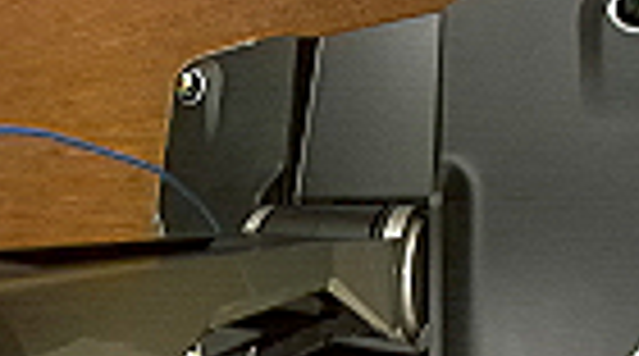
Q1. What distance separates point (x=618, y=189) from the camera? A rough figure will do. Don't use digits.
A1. fourteen inches

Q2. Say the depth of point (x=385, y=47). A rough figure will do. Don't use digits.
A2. twenty-one inches

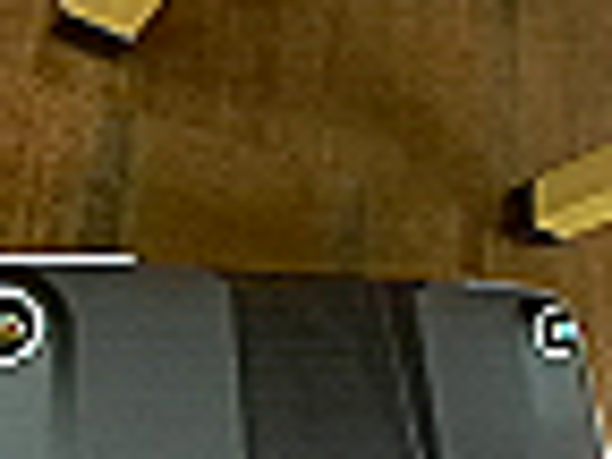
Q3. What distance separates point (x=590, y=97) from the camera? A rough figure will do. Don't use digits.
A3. fifty-four inches

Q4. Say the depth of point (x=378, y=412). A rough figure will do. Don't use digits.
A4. twenty-eight inches

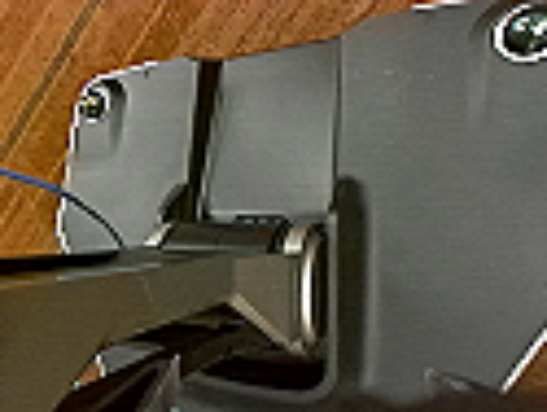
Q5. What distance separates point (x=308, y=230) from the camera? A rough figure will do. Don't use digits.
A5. fourteen inches

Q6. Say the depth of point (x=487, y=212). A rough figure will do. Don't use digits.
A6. fifteen inches

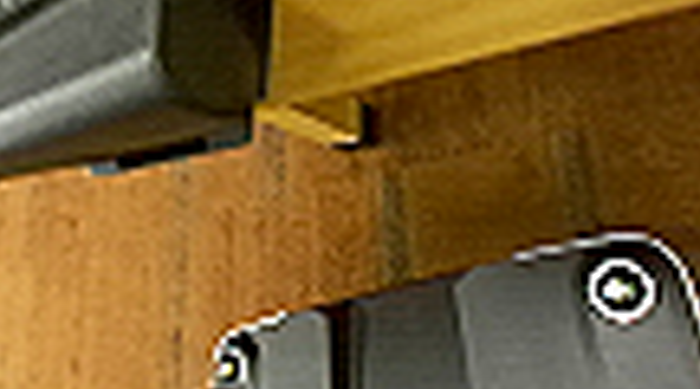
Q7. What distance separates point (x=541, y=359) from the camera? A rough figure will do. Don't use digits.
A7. twenty-three inches

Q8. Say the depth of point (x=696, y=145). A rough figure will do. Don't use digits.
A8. thirty inches

